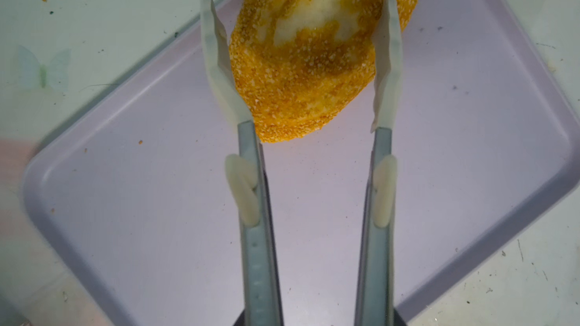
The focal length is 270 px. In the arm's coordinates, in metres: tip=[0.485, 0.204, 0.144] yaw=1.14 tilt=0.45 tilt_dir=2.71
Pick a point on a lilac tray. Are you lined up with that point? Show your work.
Lilac tray: at (131, 206)
Spot straight below the gripper: (312, 230)
Gap right in the picture ≈ -0.143 m
Gap up in the picture ≈ 0.019 m
Picture right, in the arm's axes = (cos(yaw), sin(yaw)) = (cos(1.14), sin(1.14)) = (0.418, 0.909)
Picture up, in the arm's axes = (-sin(yaw), cos(yaw)) = (-0.909, 0.418)
Move = gap right · picture right + gap up · picture up = -0.143 · (0.418, 0.909) + 0.019 · (-0.909, 0.418) = (-0.077, -0.122) m
New position = tip + move = (0.485, 0.204) + (-0.077, -0.122) = (0.408, 0.082) m
Distance to move = √((-0.077)² + (-0.122)²) = 0.144 m
Lined up (within 0.02 m)? 0.144 ≥ 0.02, so no
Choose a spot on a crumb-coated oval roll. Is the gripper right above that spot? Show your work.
Crumb-coated oval roll: at (302, 50)
Spot straight below the gripper: (312, 230)
Gap right in the picture ≈ -0.006 m
Gap up in the picture ≈ 0.114 m
Picture right, in the arm's axes = (cos(yaw), sin(yaw)) = (cos(1.14), sin(1.14)) = (0.418, 0.909)
Picture up, in the arm's axes = (-sin(yaw), cos(yaw)) = (-0.909, 0.418)
Move = gap right · picture right + gap up · picture up = -0.006 · (0.418, 0.909) + 0.114 · (-0.909, 0.418) = (-0.106, 0.042) m
New position = tip + move = (0.485, 0.204) + (-0.106, 0.042) = (0.379, 0.246) m
Distance to move = √((-0.106)² + 0.042²) = 0.114 m
Lined up (within 0.02 m)? 0.114 ≥ 0.02, so no
